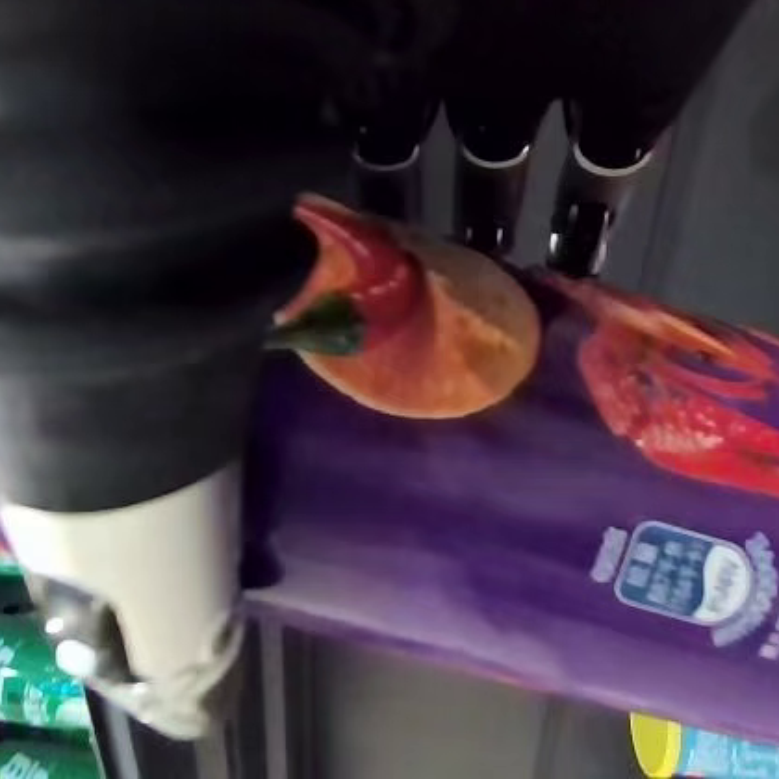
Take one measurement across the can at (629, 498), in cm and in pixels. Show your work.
Actual size ≈ 7.1 cm
Edge pixels: (575, 697), (680, 312)
Apparent size = √((680 - 575)² + (697 - 312)²) = 399 px
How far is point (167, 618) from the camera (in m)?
0.074
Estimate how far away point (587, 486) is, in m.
0.088
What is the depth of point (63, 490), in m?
0.062
